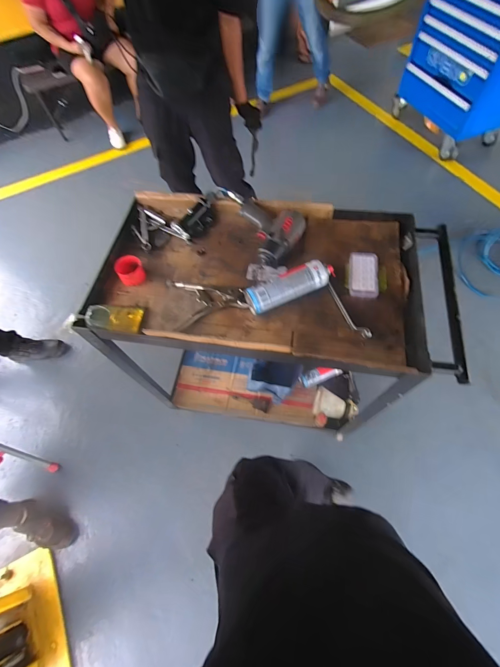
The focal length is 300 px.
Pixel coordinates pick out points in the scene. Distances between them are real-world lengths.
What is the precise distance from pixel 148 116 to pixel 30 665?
2243mm

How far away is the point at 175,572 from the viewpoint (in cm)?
124.2

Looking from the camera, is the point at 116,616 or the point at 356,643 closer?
the point at 356,643

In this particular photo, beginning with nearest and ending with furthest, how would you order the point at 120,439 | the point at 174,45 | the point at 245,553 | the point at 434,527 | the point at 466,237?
the point at 245,553, the point at 174,45, the point at 120,439, the point at 434,527, the point at 466,237

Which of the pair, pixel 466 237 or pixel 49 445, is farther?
pixel 466 237

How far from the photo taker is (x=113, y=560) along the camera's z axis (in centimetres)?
127.6

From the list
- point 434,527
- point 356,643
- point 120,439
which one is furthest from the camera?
point 434,527

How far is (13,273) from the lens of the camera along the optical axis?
7.457 ft

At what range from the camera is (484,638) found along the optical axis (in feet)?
4.61

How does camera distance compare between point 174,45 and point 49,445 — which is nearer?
point 174,45

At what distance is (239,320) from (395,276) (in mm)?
412

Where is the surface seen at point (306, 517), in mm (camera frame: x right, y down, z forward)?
(112, 363, 601)

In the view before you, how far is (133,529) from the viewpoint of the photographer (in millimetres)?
1317

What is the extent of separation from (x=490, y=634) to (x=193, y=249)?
2123 mm

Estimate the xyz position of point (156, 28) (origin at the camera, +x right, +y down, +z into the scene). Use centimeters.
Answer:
(-34.6, -112.9, 112.6)

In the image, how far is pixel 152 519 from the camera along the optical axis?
1.32 metres

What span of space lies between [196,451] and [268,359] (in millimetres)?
540

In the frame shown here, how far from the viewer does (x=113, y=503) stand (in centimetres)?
134.4

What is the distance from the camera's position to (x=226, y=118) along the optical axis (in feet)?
4.57

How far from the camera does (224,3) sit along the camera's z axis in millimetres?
1186

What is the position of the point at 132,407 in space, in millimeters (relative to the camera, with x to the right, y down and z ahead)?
(-573, 361, 1477)

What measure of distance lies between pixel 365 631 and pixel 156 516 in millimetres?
1104

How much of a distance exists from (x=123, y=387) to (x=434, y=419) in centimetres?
168.7
